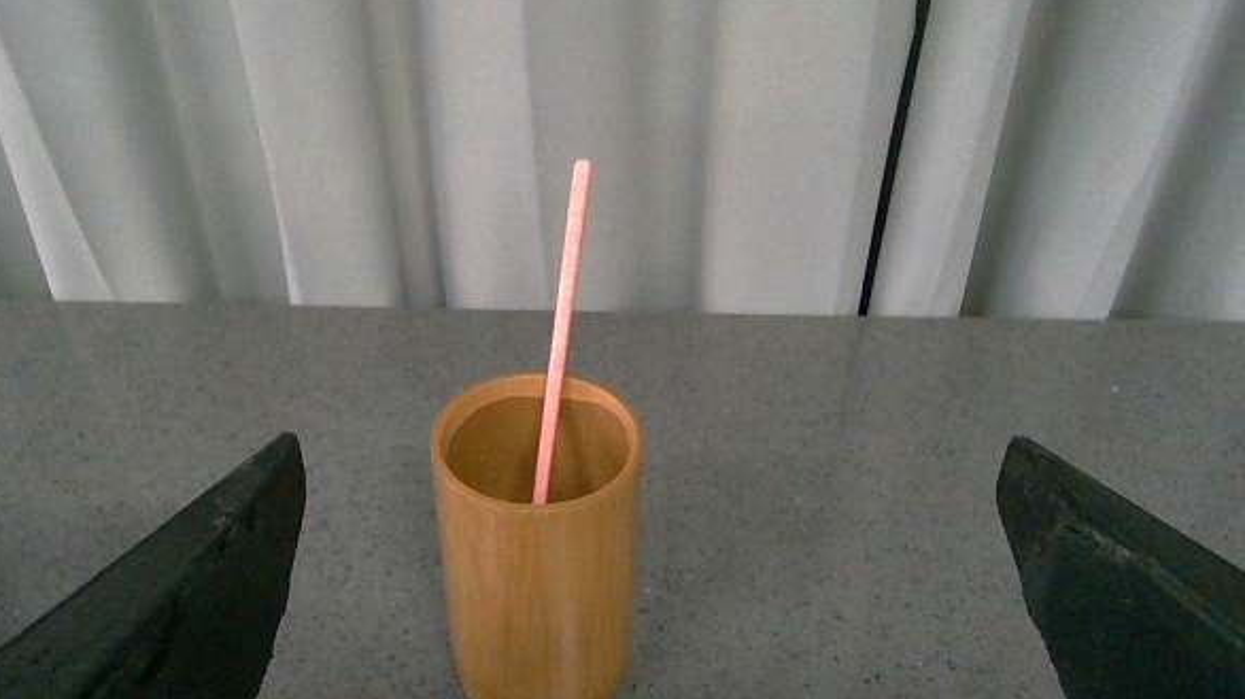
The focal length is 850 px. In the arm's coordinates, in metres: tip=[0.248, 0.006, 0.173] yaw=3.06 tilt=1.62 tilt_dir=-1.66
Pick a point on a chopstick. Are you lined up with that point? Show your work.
Chopstick: at (559, 326)
Spot straight below the gripper: below the picture
Error right in the picture ≈ -0.013 m
Error up in the picture ≈ 0.223 m
Picture right, in the arm's axes = (cos(yaw), sin(yaw)) = (cos(3.06), sin(3.06)) = (-0.997, 0.082)
Picture up, in the arm's axes = (-sin(yaw), cos(yaw)) = (-0.082, -0.997)
Move = error right × picture right + error up × picture up = -0.013 × (-0.997, 0.082) + 0.223 × (-0.082, -0.997) = (-0.005, -0.223) m
New position = tip + move = (0.248, 0.006) + (-0.005, -0.223) = (0.243, -0.217) m
Distance to move = √((-0.005)² + (-0.223)²) = 0.223 m
Lined up (within 0.02 m)? 0.223 ≥ 0.02, so no
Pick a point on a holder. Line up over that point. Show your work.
Holder: at (534, 591)
Spot straight below the gripper: below the picture
Error right in the picture ≈ -0.025 m
Error up in the picture ≈ 0.143 m
Picture right, in the arm's axes = (cos(yaw), sin(yaw)) = (cos(3.06), sin(3.06)) = (-0.997, 0.082)
Picture up, in the arm's axes = (-sin(yaw), cos(yaw)) = (-0.082, -0.997)
Move = error right × picture right + error up × picture up = -0.025 × (-0.997, 0.082) + 0.143 × (-0.082, -0.997) = (0.013, -0.145) m
New position = tip + move = (0.248, 0.006) + (0.013, -0.145) = (0.261, -0.139) m
Distance to move = √(0.013² + (-0.145)²) = 0.146 m
Already lined up (within 0.02 m)? 0.146 ≥ 0.02, so no
